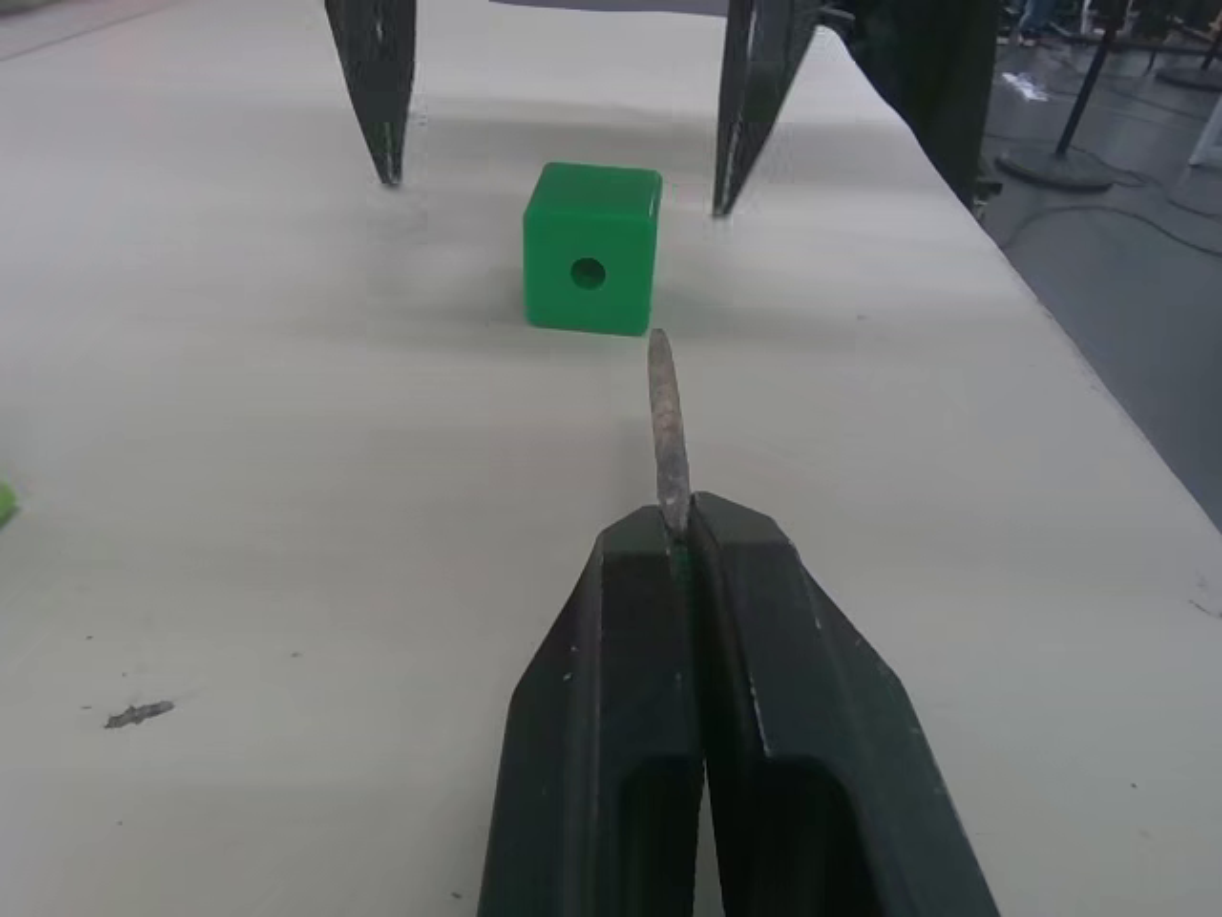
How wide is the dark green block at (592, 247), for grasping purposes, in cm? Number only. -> 2.8
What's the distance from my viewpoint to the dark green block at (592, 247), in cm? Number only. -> 16.0
